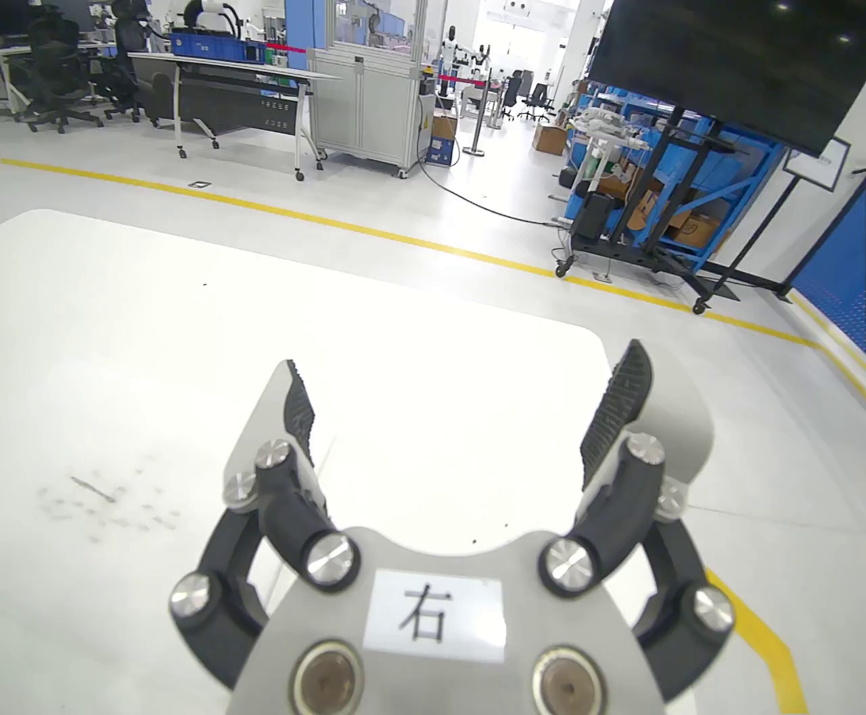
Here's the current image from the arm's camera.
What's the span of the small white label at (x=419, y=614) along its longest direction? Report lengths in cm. The overall length of the small white label at (x=419, y=614) works out to 2.2 centimetres.
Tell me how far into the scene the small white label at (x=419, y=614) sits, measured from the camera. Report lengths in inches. Measured from the camera, the small white label at (x=419, y=614) is 2.0 inches away.
